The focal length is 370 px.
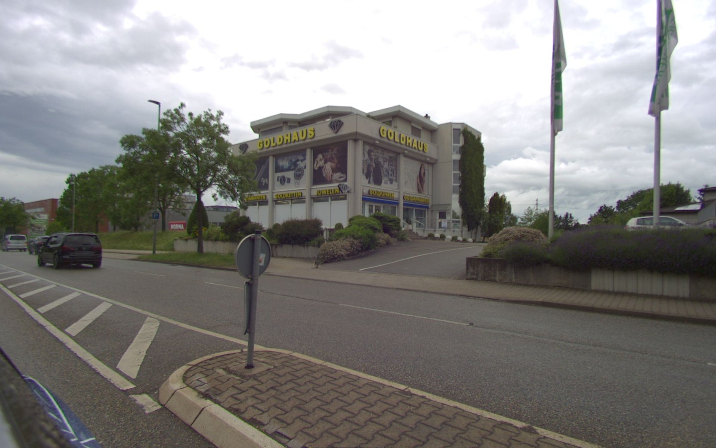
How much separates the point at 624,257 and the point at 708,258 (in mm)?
1512

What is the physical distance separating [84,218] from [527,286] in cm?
6681

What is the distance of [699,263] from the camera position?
8.39 m

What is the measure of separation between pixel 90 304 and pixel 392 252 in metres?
15.2

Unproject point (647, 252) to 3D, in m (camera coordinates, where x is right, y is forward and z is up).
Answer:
(7.11, 8.97, -0.70)

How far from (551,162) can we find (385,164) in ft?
71.8

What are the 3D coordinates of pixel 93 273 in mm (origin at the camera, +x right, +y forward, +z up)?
(-10488, 15058, -2003)

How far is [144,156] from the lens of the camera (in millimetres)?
18917

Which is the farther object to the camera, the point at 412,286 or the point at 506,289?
the point at 412,286

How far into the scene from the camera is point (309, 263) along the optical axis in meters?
19.7

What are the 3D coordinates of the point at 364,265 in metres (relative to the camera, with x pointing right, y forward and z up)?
(0.54, 16.96, -1.89)

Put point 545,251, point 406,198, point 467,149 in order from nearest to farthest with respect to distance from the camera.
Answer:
1. point 545,251
2. point 406,198
3. point 467,149

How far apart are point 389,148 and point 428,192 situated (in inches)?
332

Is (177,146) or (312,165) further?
(312,165)

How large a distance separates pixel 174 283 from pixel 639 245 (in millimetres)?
13108

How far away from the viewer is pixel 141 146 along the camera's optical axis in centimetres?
1854

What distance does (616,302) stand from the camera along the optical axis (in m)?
8.43

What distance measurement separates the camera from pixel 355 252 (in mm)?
19583

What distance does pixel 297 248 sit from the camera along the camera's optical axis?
2529 cm

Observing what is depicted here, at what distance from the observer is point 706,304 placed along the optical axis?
26.3 feet

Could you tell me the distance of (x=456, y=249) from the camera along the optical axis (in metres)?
20.5

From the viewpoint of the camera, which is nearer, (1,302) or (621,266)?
(1,302)

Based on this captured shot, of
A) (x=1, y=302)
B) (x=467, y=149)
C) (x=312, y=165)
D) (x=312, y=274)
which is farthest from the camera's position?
(x=467, y=149)
